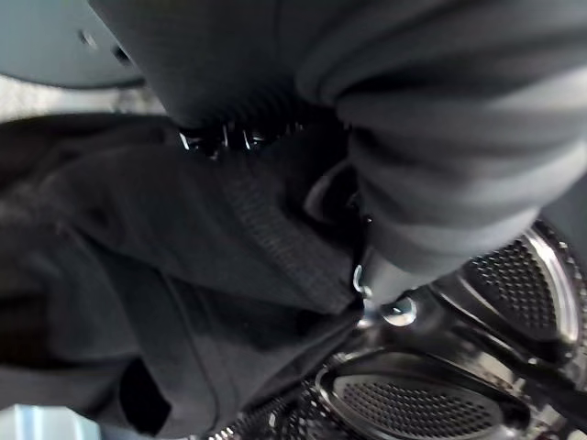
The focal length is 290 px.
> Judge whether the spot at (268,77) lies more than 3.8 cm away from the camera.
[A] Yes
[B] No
[A] Yes
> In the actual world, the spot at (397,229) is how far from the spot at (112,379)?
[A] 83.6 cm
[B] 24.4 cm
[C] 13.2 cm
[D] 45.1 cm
[C] 13.2 cm
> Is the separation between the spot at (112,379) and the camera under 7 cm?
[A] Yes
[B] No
[B] No
